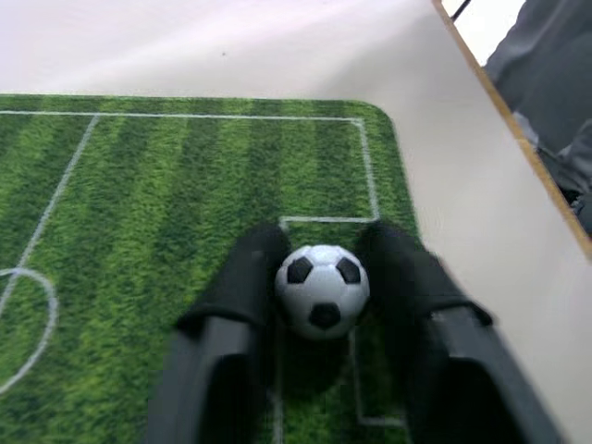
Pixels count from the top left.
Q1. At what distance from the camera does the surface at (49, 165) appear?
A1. 12.2 centimetres

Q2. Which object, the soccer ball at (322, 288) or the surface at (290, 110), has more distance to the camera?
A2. the surface at (290, 110)

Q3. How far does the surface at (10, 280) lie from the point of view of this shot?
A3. 9.7 centimetres

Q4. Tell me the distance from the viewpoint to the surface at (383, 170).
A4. 12.8 centimetres

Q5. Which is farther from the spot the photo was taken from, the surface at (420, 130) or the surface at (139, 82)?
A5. the surface at (139, 82)

